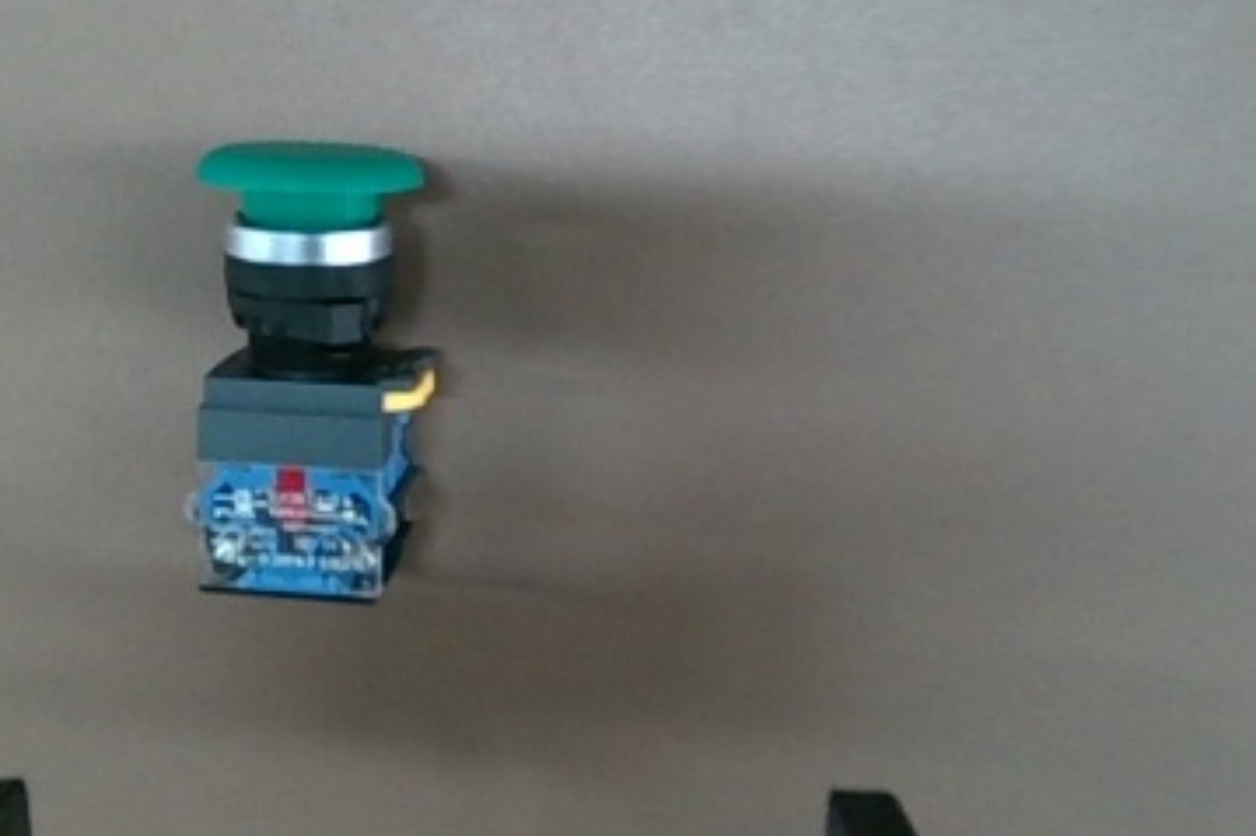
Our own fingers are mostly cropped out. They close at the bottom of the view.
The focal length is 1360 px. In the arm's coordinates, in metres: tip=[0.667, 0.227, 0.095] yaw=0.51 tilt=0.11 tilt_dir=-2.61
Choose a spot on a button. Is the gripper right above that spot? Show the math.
Button: pixel (299, 376)
Where the gripper would land: (526, 578)
Gap right in the image ≈ -0.036 m
Gap up in the image ≈ 0.043 m
Image right, in the arm's axes = (cos(yaw), sin(yaw)) = (cos(0.51), sin(0.51)) = (0.873, 0.488)
Image up, in the arm's axes = (-sin(yaw), cos(yaw)) = (-0.488, 0.873)
Move = gap right × image right + gap up × image up = -0.036 × (0.873, 0.488) + 0.043 × (-0.488, 0.873) = (-0.052, 0.020) m
New position = tip + move = (0.667, 0.227) + (-0.052, 0.020) = (0.615, 0.247) m
Distance to move = √((-0.052)² + 0.020²) = 0.056 m
Lined up (within 0.02 m)? 0.056 ≥ 0.02, so no
